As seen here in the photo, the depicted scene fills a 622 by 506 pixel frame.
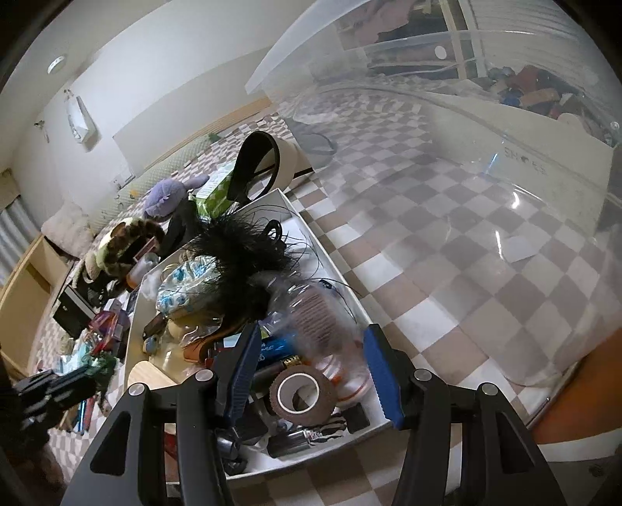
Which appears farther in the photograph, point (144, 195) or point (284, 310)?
point (144, 195)

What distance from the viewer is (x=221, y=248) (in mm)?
231

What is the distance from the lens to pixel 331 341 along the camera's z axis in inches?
6.06

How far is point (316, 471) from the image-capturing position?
130 millimetres

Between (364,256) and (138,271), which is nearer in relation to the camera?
(364,256)

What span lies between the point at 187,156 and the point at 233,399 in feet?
4.03

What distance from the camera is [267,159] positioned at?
485 millimetres

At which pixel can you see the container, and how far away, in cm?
(342, 287), 18.6 cm

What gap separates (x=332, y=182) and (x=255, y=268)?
0.431 feet

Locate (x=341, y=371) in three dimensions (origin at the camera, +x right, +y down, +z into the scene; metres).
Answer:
(0.019, 0.069, 0.151)

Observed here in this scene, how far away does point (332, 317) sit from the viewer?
156mm

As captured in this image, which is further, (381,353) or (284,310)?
(284,310)

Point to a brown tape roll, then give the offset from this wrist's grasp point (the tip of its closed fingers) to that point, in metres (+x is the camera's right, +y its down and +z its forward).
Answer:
(301,393), offset (-0.009, 0.052, 0.025)

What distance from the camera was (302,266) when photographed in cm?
26.7

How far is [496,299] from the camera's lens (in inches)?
6.06

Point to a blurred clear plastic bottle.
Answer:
(319,323)

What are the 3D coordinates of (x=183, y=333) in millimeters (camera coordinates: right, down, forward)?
(-129, 65, 208)

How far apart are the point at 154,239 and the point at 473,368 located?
599 mm

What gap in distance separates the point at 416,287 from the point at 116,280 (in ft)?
2.22

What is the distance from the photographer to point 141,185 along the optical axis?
961 mm
